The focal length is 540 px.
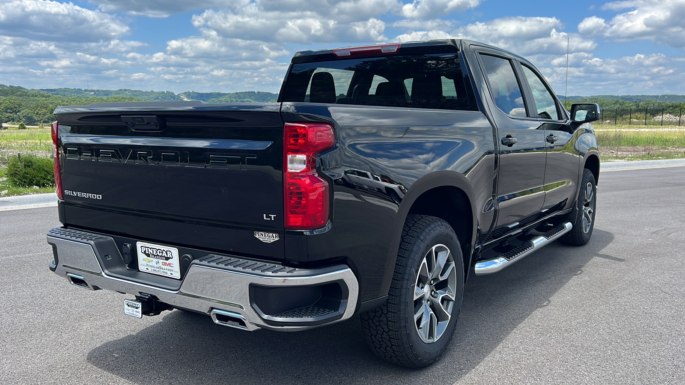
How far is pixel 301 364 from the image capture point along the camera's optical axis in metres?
3.24

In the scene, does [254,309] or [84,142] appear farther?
[84,142]

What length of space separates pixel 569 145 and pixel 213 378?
4.04 m

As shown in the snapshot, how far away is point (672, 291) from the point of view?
15.2ft

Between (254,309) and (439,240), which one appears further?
(439,240)

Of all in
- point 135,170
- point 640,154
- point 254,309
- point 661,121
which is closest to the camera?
point 254,309

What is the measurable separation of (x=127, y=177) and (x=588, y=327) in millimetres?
3211

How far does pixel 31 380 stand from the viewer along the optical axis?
3027mm

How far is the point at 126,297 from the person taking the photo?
436cm

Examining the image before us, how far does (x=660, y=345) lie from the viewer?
3.51 metres

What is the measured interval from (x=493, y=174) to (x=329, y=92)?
165 cm

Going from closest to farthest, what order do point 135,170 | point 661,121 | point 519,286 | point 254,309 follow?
point 254,309 < point 135,170 < point 519,286 < point 661,121

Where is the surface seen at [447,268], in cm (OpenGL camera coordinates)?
(66, -47, -339)

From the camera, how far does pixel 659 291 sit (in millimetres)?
4641

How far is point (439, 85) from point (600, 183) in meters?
9.61

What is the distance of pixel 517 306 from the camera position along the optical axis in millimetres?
4266

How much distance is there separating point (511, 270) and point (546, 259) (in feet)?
2.11

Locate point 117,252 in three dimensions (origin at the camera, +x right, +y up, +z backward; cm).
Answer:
(-127, -34, -306)

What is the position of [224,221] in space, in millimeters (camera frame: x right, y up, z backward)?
(-578, -143, -2639)

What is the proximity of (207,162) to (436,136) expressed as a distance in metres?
1.36

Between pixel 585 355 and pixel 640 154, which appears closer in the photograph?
pixel 585 355

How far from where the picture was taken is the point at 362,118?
270 cm

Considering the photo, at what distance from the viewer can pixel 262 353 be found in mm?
3373
